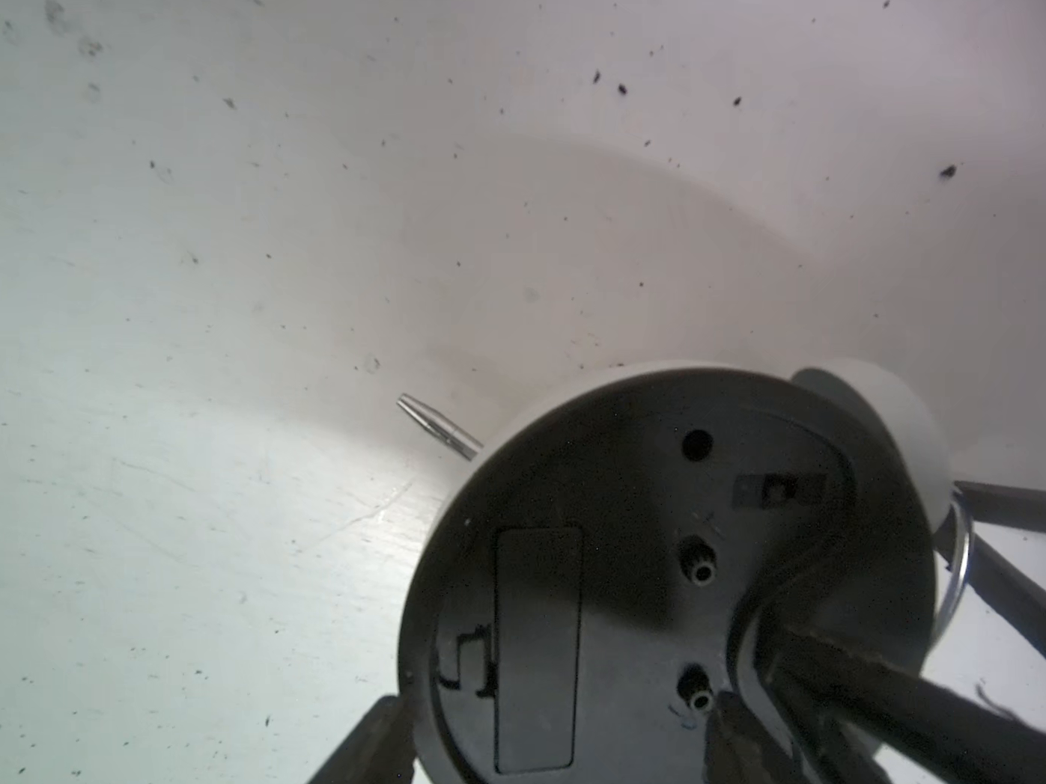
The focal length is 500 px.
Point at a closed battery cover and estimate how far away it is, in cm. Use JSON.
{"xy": [534, 650], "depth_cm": 10.1}
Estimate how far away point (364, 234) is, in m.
0.13
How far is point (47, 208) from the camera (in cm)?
11.6
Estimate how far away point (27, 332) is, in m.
0.12
